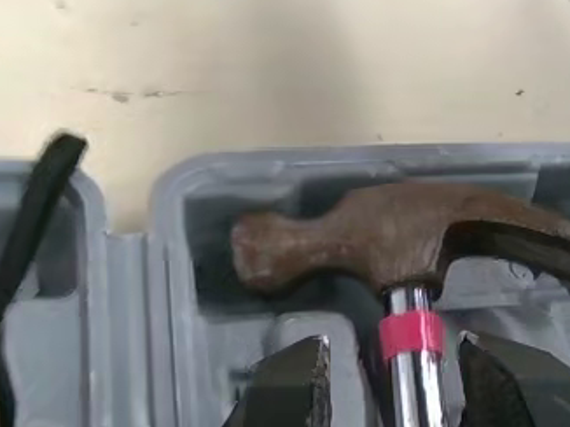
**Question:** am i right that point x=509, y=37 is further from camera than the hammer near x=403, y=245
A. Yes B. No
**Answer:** A. Yes

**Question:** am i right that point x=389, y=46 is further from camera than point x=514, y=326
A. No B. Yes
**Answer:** B. Yes

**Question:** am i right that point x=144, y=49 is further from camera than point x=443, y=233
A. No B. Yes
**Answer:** B. Yes

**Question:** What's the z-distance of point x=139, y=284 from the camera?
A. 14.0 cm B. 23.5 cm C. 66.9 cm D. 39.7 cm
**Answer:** A. 14.0 cm

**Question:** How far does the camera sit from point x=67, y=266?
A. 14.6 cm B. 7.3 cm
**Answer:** A. 14.6 cm

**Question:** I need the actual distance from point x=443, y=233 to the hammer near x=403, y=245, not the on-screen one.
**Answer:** 0.8 cm.

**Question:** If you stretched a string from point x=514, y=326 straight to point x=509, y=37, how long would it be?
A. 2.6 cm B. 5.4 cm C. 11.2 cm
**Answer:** C. 11.2 cm

